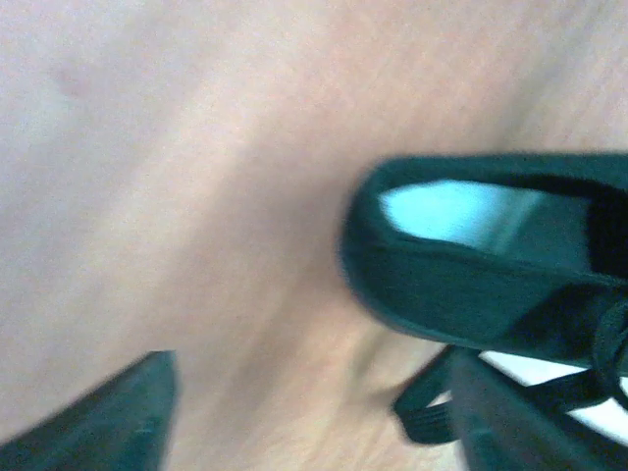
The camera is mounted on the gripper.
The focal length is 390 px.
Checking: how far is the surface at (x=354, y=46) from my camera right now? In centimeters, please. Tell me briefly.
The surface at (x=354, y=46) lies at roughly 17.5 cm from the camera.
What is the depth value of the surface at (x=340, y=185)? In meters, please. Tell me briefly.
In camera coordinates, the surface at (x=340, y=185) has a depth of 0.168 m.
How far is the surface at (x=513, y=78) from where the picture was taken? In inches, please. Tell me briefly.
From where the picture was taken, the surface at (x=513, y=78) is about 6.6 in away.
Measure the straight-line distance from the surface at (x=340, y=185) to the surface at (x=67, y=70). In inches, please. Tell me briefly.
Taking depth into account, the surface at (x=340, y=185) and the surface at (x=67, y=70) are 5.7 in apart.
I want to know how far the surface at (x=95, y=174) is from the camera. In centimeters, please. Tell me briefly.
Looking through the camera, the surface at (x=95, y=174) is about 17.8 cm away.
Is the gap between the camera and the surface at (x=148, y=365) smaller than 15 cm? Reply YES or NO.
YES
